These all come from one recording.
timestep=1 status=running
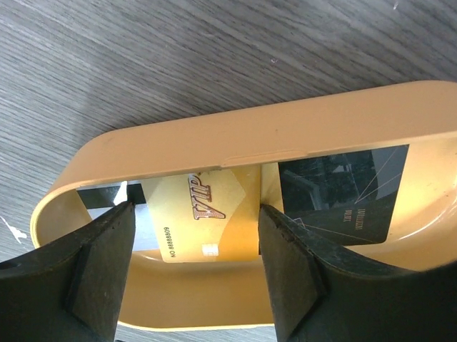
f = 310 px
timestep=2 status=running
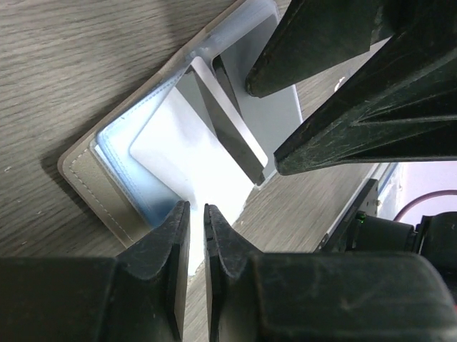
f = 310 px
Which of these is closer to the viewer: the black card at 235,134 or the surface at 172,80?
The surface at 172,80.
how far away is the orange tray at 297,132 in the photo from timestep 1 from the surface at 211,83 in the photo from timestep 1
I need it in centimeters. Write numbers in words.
Four centimetres.
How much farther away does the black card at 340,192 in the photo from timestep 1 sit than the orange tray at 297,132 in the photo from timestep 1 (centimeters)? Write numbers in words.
Four centimetres.
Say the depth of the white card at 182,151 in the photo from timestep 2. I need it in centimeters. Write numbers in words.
Fourteen centimetres.
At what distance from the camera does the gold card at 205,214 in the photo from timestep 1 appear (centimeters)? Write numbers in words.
Fifteen centimetres.
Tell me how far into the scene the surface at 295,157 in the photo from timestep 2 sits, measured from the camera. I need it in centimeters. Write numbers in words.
Thirteen centimetres.
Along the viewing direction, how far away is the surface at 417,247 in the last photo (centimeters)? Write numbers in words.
Thirty-five centimetres.
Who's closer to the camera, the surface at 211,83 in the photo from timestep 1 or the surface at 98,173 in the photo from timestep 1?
The surface at 98,173 in the photo from timestep 1.
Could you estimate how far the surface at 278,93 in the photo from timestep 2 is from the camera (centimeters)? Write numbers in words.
Nineteen centimetres.
